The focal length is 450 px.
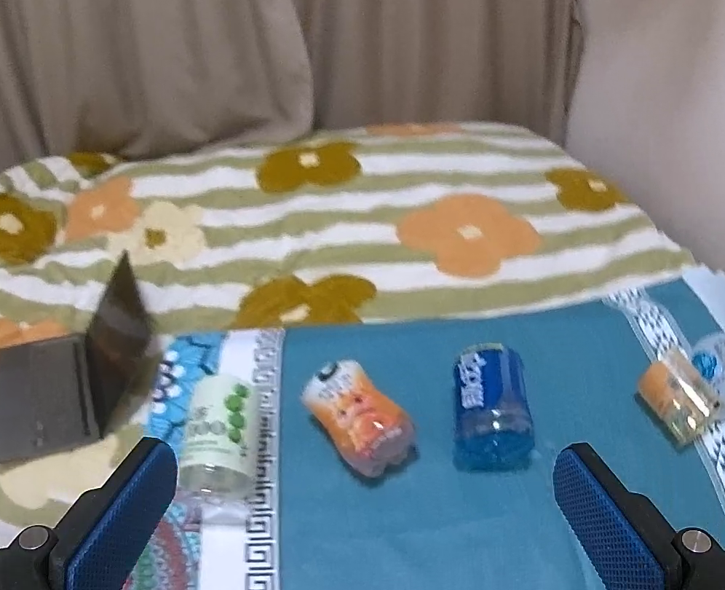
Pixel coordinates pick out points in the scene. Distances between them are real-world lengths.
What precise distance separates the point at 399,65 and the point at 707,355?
4.078 ft

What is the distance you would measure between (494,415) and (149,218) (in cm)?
95.2

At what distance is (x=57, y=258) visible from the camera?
885mm

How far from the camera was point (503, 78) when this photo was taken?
1357 mm

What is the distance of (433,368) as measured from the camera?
0.417 metres

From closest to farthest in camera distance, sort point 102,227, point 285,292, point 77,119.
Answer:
point 285,292
point 102,227
point 77,119

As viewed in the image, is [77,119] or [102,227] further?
[77,119]

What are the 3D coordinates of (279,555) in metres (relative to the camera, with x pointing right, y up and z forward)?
(-0.062, -0.191, 0.287)

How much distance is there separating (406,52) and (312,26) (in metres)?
0.302

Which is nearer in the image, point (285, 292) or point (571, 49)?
point (285, 292)

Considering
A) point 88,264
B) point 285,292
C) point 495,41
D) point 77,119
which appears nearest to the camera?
point 285,292

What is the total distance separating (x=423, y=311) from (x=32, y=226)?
1011mm

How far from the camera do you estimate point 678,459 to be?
12.50 inches

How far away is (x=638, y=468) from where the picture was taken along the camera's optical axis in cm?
31.8

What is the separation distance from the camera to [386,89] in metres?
1.334

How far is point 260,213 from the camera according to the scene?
971 mm

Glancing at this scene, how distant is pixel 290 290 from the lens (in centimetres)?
78.3

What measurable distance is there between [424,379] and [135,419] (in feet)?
1.498

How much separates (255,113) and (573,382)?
1.181m

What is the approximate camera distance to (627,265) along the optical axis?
2.473 feet

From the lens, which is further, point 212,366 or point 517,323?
point 517,323

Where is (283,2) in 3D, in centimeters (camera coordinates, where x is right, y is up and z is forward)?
(-20.7, 76.6, 97.8)

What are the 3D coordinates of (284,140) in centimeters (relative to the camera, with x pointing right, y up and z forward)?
(-22.3, 44.3, 121.4)
